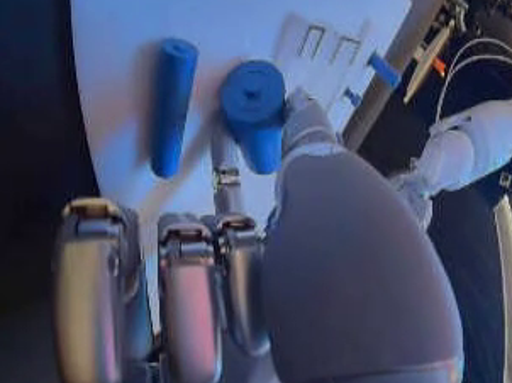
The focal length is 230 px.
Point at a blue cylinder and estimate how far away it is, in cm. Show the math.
Pixel: (172, 102)
Edges: (159, 176), (179, 40)
Span in the image = sqrt((179 - 159)**2 + (176 - 40)**2) = 137 px
Physical span ~ 5.1 cm
Depth = focal length * physical span / span in the image = 230 * 5.1 / 137 = 8.6 cm
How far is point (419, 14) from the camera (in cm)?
34.3
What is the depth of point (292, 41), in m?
0.127
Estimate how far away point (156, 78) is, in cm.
8.3
